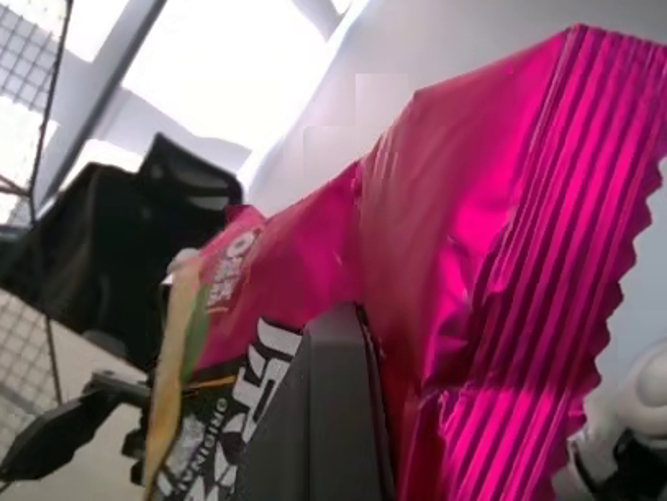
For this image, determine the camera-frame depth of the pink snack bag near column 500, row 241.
Approx. 0.071m
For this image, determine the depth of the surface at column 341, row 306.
Approx. 0.100m
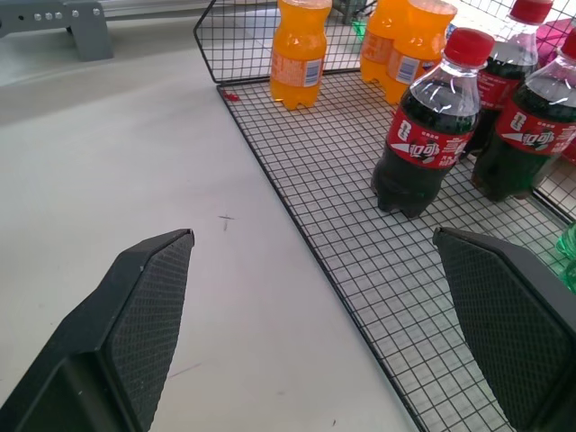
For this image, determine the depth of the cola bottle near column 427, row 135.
Approx. 0.276m
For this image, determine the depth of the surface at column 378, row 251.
Approx. 0.308m
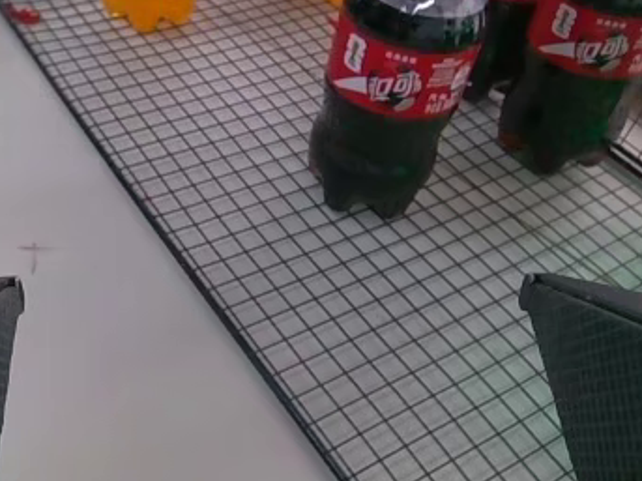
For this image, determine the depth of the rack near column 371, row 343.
Approx. 0.322m
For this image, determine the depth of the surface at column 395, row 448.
Approx. 0.288m
